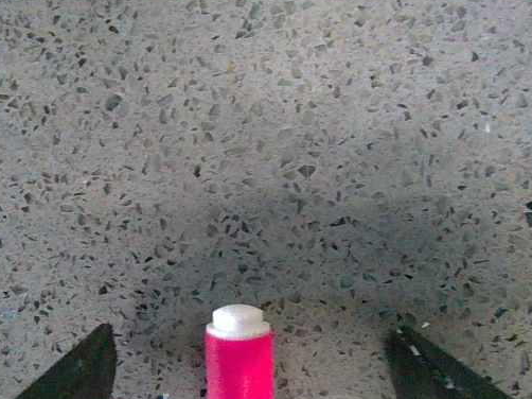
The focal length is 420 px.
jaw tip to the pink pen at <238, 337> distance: 0.9 centimetres
